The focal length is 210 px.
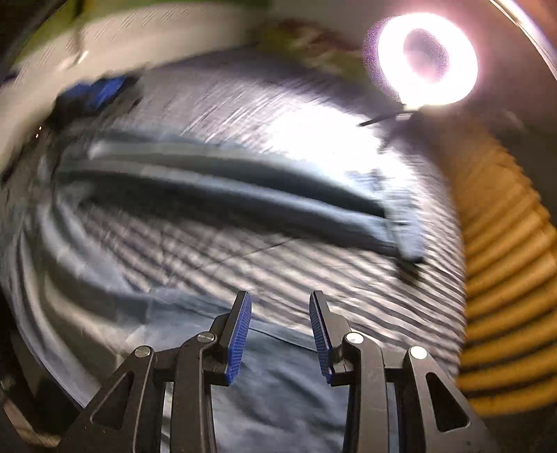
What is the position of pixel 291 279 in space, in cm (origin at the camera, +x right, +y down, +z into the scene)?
(1.7, 5.4, 28.1)

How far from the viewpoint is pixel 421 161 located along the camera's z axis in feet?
1.97

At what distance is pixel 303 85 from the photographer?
28.00 inches

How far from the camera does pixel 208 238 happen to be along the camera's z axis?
285mm

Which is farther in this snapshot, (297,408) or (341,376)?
(297,408)

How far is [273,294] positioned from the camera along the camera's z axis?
266mm

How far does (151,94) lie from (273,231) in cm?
62.5

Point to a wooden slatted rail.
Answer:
(504, 279)

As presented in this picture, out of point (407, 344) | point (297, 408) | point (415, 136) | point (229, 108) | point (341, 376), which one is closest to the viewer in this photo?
point (341, 376)

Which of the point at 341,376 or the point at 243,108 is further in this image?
the point at 243,108

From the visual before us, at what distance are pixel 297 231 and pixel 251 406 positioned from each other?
9.66 inches

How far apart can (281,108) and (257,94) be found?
110 millimetres

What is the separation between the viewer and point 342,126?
0.56 m

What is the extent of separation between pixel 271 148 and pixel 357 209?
0.702 feet

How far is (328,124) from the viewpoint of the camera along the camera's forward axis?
21.27 inches

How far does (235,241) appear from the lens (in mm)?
291

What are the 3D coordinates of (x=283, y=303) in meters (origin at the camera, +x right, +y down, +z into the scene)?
(0.007, 0.081, 0.262)

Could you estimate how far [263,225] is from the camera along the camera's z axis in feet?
1.02
